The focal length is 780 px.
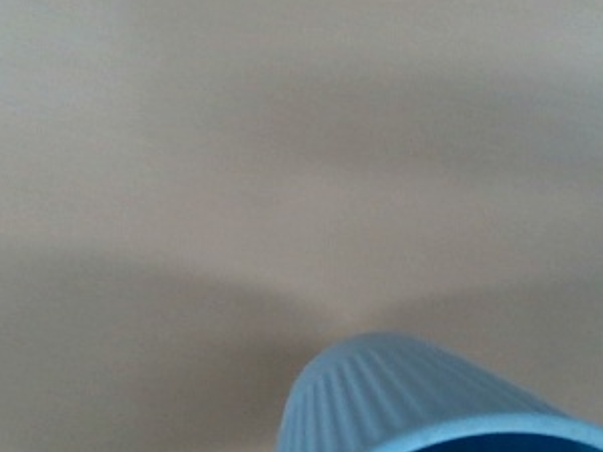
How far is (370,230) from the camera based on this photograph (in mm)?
253

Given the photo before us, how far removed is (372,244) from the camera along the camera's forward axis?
25.4 centimetres

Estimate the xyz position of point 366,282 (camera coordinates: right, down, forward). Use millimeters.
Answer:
(22, 19, 257)

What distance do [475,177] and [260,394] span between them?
0.332ft

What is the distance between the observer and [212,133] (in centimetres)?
24.3

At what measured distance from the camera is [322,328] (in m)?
0.258

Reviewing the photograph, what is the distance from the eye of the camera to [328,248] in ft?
0.831

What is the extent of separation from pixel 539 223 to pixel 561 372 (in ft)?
0.180

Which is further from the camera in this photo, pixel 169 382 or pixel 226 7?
pixel 169 382

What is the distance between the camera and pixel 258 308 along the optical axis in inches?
10.05

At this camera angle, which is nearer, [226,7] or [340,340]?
[226,7]

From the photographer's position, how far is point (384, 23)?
241 millimetres

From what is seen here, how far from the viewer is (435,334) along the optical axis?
0.860 ft

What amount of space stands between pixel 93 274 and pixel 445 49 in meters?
0.131

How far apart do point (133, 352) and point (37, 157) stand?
69mm

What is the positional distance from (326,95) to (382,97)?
0.058ft

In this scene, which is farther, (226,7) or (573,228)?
(573,228)

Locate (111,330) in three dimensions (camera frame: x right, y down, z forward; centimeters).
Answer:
(-6.2, 3.4, 25.2)

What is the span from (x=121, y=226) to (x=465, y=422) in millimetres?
156

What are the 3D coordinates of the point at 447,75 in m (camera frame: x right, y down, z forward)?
(0.045, -0.046, 0.246)

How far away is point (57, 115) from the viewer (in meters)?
0.238
